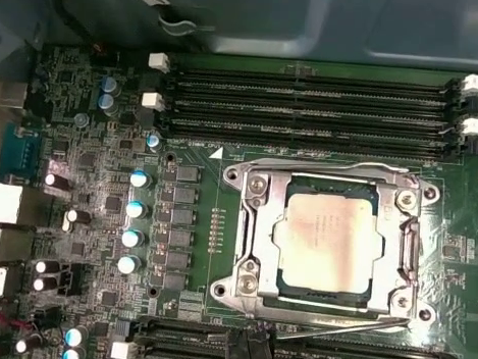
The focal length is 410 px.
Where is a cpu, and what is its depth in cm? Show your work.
Location: (326, 244)
Edges: (272, 239), (382, 246)
Size in the image = √((382 − 272)² + (246 − 239)²) = 110 px
Physical size ≈ 5.0 cm
Depth = focal length × physical size / size in the image = 410 × 5.0 / 110 = 18.6 cm
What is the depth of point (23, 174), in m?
0.206
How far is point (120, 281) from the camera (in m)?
0.198
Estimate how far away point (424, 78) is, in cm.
20.0
